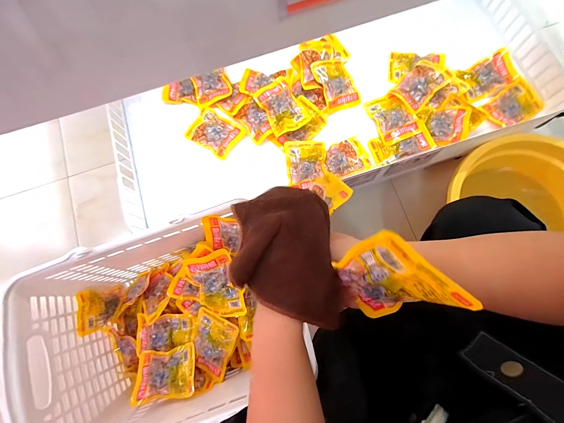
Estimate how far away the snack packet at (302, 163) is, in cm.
56.3
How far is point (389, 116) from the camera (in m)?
0.57
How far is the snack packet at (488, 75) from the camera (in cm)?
59.6
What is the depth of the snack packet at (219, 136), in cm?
59.4
